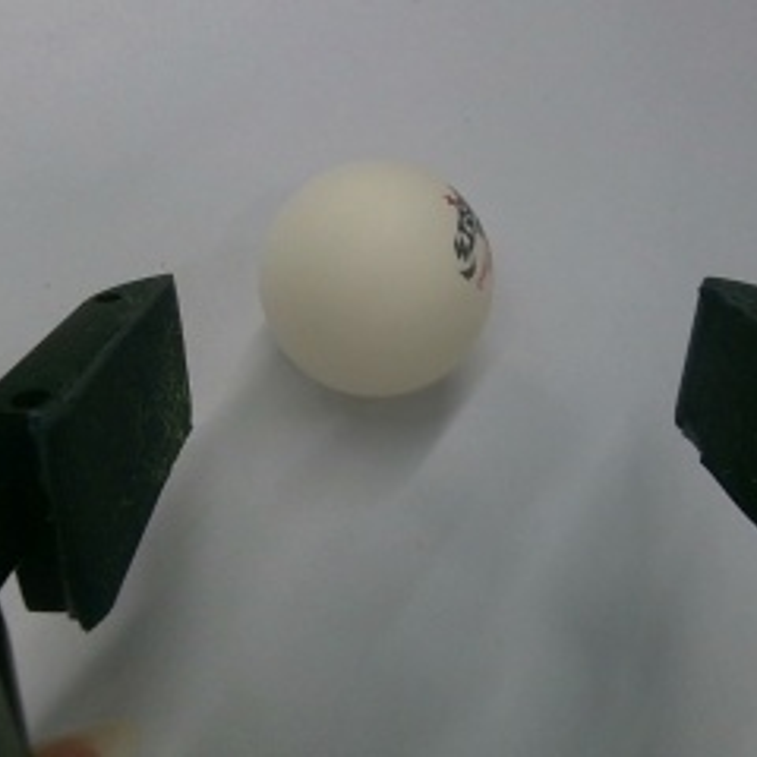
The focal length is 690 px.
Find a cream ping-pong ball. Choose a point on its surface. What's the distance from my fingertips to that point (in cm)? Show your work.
Where the fingertips would meet: at (420, 348), depth: about 10.8 cm
Cream ping-pong ball: at (380, 257), depth: about 10.1 cm
Ahead = object depth - fingertip depth = 10.1 - 10.8 = -0.7 cm
Right of the fingertips: about -0.6 cm
Down from the fingertips: about -1.3 cm
Total distance = sqrt(ahead^2 + right^2 + down^2) = sqrt((-0.7)^2 + (-0.6)^2 + (-1.3)^2) = 1.6 cm
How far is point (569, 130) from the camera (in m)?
0.176
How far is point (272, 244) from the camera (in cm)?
10.9
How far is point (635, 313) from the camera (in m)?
0.152
